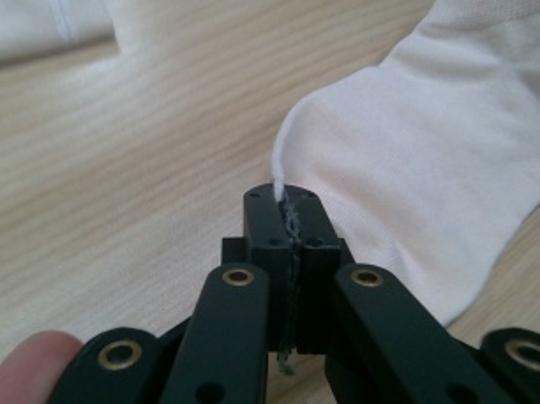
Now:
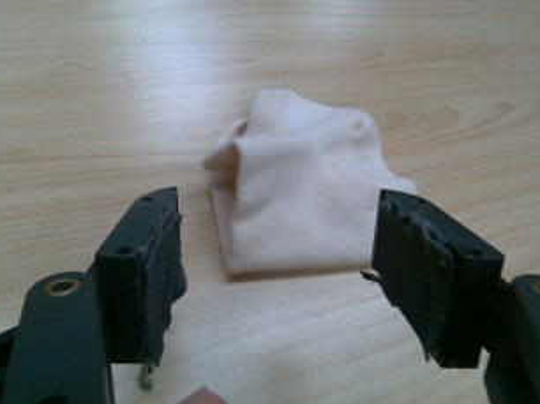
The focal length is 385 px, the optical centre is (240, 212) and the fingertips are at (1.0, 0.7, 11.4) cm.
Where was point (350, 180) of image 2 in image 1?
out of view
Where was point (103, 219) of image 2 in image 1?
out of view
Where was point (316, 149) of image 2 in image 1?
out of view
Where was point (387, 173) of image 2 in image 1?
out of view
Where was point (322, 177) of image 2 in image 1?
out of view
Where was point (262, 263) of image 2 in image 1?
out of view
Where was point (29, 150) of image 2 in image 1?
out of view
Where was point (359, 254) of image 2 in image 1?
[37, 36]
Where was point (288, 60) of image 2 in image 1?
out of view
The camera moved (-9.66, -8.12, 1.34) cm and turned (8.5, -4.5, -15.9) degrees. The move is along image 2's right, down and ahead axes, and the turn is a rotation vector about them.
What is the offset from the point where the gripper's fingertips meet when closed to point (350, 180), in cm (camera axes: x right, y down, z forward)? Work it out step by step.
Match in image 1: out of view, so can't triangulate
Depth: about 15.9 cm
Right of the camera = (x - centre x) * depth / focal length = (350 - 240) * 15.9 / 385 = 4.5 cm
Down from the camera = (y - centre y) * depth / focal length = (180 - 212) * 15.9 / 385 = -1.3 cm
From the fingertips = (right, down, depth) - fingertips = (4.5, -1.3, 15.9) - (1.0, 0.7, 11.4) = (3.5, -2.0, 4.5) cm
Between the fingers? no
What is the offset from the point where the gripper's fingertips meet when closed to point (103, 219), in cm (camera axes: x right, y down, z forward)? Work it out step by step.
Match in image 1: out of view, so can't triangulate
Depth: about 15.0 cm
Right of the camera = (x - centre x) * depth / focal length = (103 - 240) * 15.0 / 385 = -5.3 cm
Down from the camera = (y - centre y) * depth / focal length = (219 - 212) * 15.0 / 385 = 0.3 cm
From the fingertips = (right, down, depth) - fingertips = (-5.3, 0.3, 15.0) - (1.0, 0.7, 11.4) = (-6.3, -0.4, 3.6) cm
Between the fingers? no
